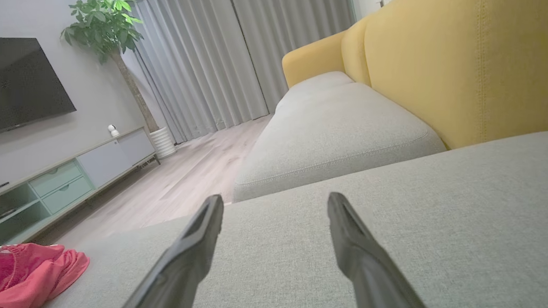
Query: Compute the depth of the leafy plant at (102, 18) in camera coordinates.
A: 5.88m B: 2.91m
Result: B
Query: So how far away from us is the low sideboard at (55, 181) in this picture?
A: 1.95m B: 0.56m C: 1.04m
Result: A
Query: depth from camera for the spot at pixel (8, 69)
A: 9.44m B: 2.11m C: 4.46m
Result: B
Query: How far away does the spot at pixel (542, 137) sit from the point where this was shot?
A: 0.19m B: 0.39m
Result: B
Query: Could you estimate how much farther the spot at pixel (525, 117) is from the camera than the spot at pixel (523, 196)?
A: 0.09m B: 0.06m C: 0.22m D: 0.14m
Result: C
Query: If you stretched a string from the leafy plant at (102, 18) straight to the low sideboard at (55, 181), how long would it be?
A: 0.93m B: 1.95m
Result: B
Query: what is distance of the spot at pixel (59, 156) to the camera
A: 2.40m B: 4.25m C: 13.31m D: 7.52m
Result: A
